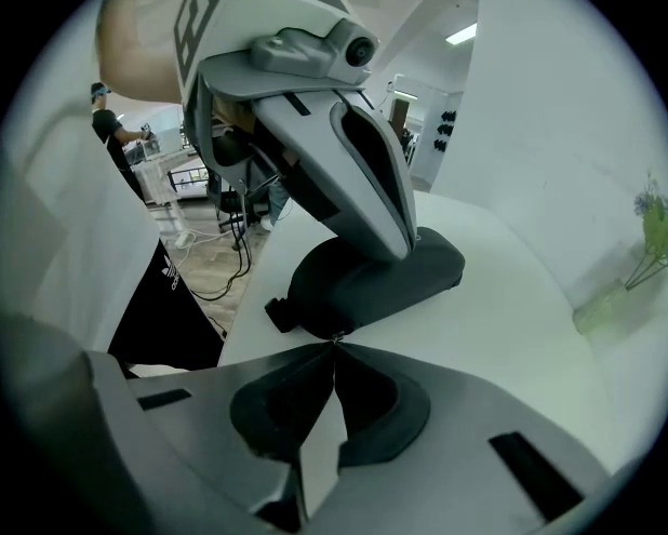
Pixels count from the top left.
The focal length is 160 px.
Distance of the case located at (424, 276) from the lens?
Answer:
about 0.108 m
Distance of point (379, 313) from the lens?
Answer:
about 0.109 m
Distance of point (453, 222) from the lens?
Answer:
about 0.289 m
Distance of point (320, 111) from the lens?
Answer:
about 0.069 m
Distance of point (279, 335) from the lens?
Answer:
about 0.118 m
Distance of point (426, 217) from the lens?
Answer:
about 0.283 m
